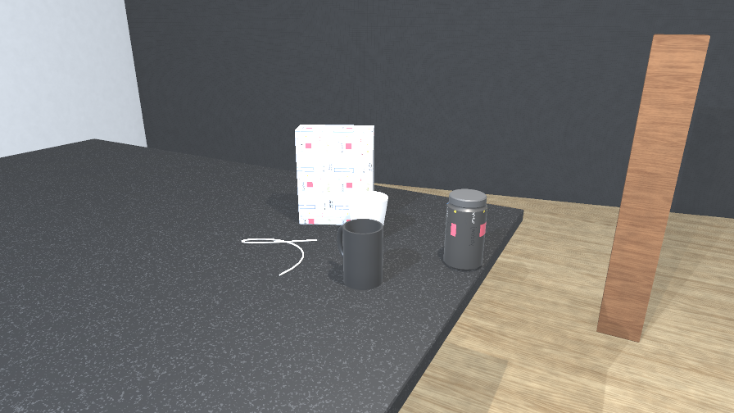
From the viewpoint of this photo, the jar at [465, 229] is 83.4 cm away.
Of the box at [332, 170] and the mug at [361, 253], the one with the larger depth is the box.
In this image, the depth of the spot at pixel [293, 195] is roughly 125.3 cm.
